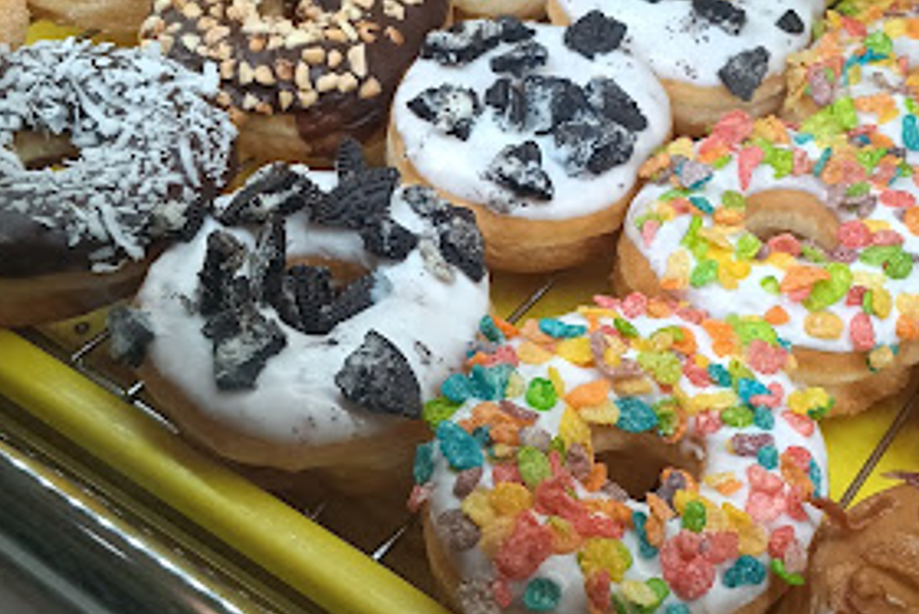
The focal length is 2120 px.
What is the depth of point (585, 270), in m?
0.657
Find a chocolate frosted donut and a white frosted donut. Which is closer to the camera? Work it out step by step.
Chocolate frosted donut: at (303, 27), depth ≈ 66.2 cm
White frosted donut: at (310, 320), depth ≈ 56.6 cm
Compare the depths: 56.6 < 66.2
Closer: white frosted donut
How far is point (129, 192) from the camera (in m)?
0.592
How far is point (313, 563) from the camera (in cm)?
53.9
